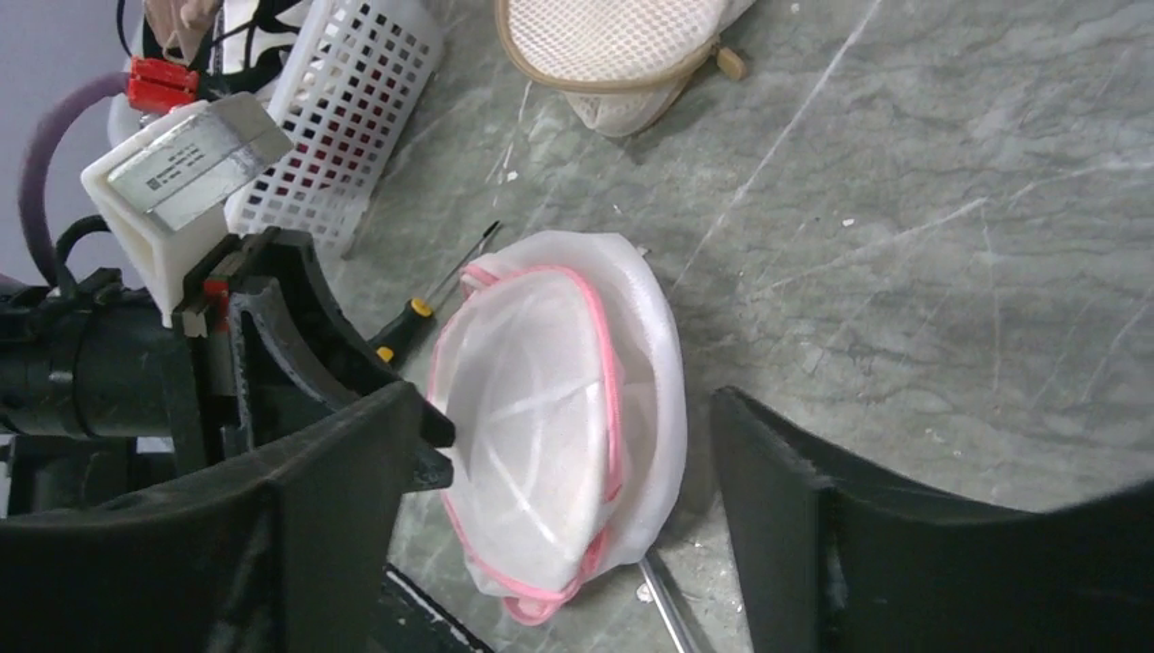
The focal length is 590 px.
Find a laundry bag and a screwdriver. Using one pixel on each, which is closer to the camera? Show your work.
Laundry bag: pixel (554, 381), depth ≈ 23.4 cm
Screwdriver: pixel (395, 343), depth ≈ 38.2 cm
Compare the depths: 23.4 < 38.2
Closer: laundry bag
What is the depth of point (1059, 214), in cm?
19.7
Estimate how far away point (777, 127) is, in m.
0.263
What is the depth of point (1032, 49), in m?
0.210
